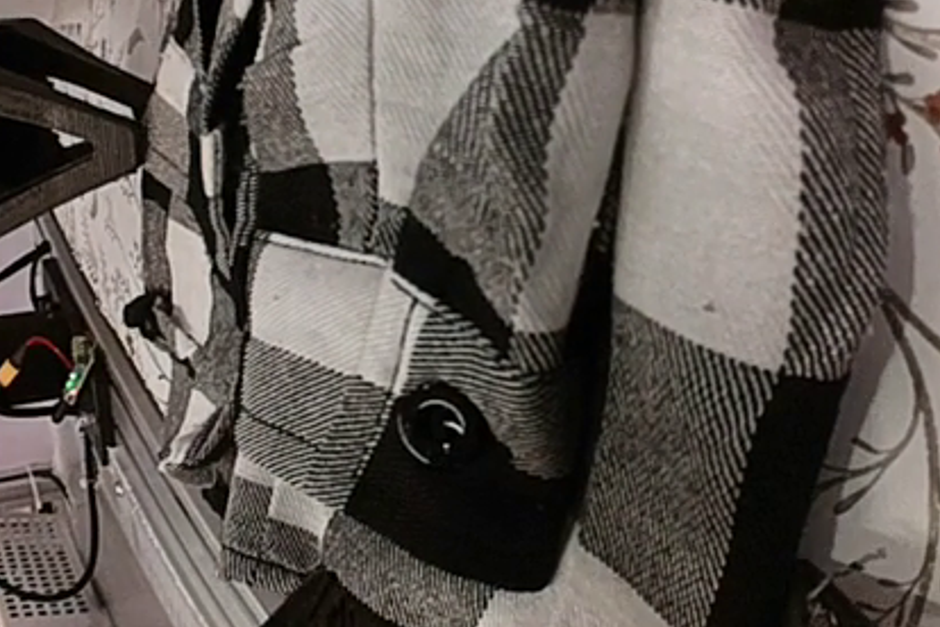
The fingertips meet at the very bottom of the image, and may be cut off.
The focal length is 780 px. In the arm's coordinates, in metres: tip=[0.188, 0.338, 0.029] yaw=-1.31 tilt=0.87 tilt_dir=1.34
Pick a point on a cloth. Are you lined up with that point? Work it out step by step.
Cloth: pixel (514, 178)
Where the gripper would land, going straight down: (595, 588)
Gap right in the picture: about 0.003 m
Gap up in the picture: about 0.057 m
Picture right, in the arm's axes = (cos(yaw), sin(yaw)) = (cos(-1.31), sin(-1.31)) = (0.258, -0.966)
Picture up, in the arm's axes = (-sin(yaw), cos(yaw)) = (0.966, 0.258)
Move = gap right * picture right + gap up * picture up = 0.003 * (0.258, -0.966) + 0.057 * (0.966, 0.258) = (0.056, 0.012) m
Goal = tip + move = (0.188, 0.338) + (0.056, 0.012) = (0.244, 0.350) m
Distance to move = sqrt(0.056^2 + 0.012^2) = 0.057 m
Lined up (within 0.02 m)? 0.057 >= 0.02, so no
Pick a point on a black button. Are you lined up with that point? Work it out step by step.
Black button: pixel (439, 423)
Where the gripper would land, going straight down: (595, 588)
Gap right in the picture: about -0.021 m
Gap up in the picture: about 0.023 m
Picture right, in the arm's axes = (cos(yaw), sin(yaw)) = (cos(-1.31), sin(-1.31)) = (0.258, -0.966)
Picture up, in the arm's axes = (-sin(yaw), cos(yaw)) = (0.966, 0.258)
Move = gap right * picture right + gap up * picture up = -0.021 * (0.258, -0.966) + 0.023 * (0.966, 0.258) = (0.017, 0.026) m
Goal = tip + move = (0.188, 0.338) + (0.017, 0.026) = (0.205, 0.364) m
Distance to move = sqrt(0.017^2 + 0.026^2) = 0.031 m
Lined up (within 0.02 m)? 0.031 >= 0.02, so no
